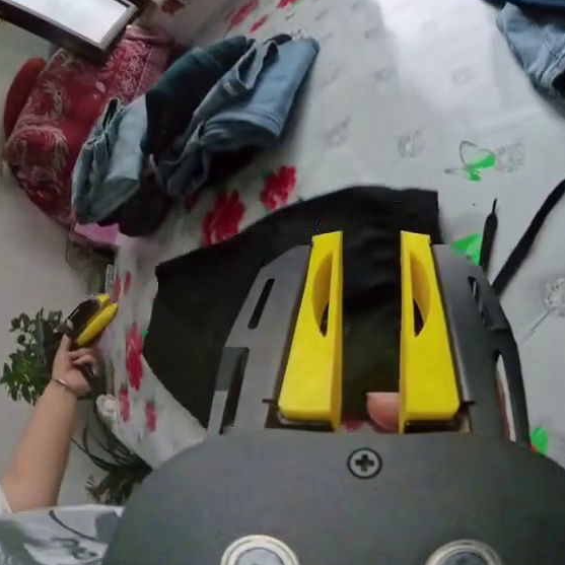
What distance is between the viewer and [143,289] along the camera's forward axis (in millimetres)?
802

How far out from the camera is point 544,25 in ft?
0.434

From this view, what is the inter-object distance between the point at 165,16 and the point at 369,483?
1.862 metres

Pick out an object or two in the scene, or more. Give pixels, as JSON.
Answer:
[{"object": "black pants", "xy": [206, 304]}]

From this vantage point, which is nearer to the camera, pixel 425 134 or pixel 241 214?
pixel 425 134

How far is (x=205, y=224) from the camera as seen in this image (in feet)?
1.913

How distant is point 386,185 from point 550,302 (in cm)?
20.8

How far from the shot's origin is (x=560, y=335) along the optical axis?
151 millimetres

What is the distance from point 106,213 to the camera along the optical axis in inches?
27.45

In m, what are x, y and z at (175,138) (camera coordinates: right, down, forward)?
(-0.210, -0.255, 0.480)

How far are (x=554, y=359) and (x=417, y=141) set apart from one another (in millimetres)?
263

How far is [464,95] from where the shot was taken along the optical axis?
0.752 feet

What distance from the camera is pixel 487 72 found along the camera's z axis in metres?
0.209

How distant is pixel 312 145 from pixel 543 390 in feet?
1.348

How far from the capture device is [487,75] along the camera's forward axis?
0.685 ft

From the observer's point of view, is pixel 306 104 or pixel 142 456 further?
pixel 142 456

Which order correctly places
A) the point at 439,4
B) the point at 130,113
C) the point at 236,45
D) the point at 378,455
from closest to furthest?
the point at 378,455 → the point at 439,4 → the point at 236,45 → the point at 130,113

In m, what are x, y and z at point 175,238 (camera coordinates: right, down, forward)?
(-0.264, -0.100, 0.686)
